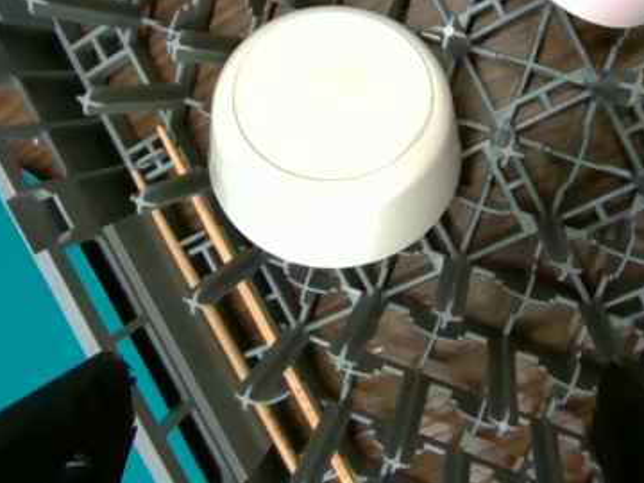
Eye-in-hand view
(1) Compared with the jaws, is the grey rack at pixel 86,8 on the left or the right?
Solution: left
(2) how much left or right till im lined up with the white bowl at pixel 333,160
No need to be exact.
Solution: left 1 cm
(3) Quick check: fingertips to the grey rack, along the approach axis, how far? No need to be exact.
Solution: 23 cm
(4) Tell me the along-axis distance from the gripper's tips to the white bowl at pixel 333,160. No need to be exact.
Solution: 13 cm
